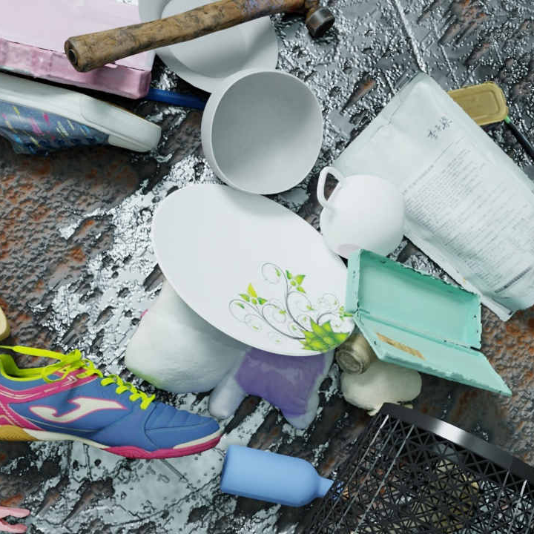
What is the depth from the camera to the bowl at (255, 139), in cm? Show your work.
Edge pixels: (262, 70), (262, 194)
True size across the view ≈ 13.5 cm
Size in the image = 194 − 70 = 124 px
Focal length ≈ 680 px
Distance = focal length × true size / size in the image = 680 × 13.5 / 124 = 74.0 cm
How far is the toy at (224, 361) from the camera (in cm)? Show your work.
Edge pixels: (136, 328), (319, 404)
True size across the view ≈ 20.2 cm
Size in the image = √((319 − 136)² + (404 − 328)²) = 198 px
Distance = focal length × true size / size in the image = 680 × 20.2 / 198 = 69.4 cm
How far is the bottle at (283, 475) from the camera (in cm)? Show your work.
Edge pixels: (222, 467), (329, 489)
True size across the view ≈ 11.1 cm
Size in the image = √((329 − 222)² + (489 − 467)²) = 109 px
Distance = focal length × true size / size in the image = 680 × 11.1 / 109 = 69.2 cm
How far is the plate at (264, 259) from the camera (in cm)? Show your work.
Edge pixels: (159, 203), (352, 331)
True size across the view ≈ 23.5 cm
Size in the image = √((352 − 159)² + (331 − 203)²) = 232 px
Distance = focal length × true size / size in the image = 680 × 23.5 / 232 = 68.9 cm
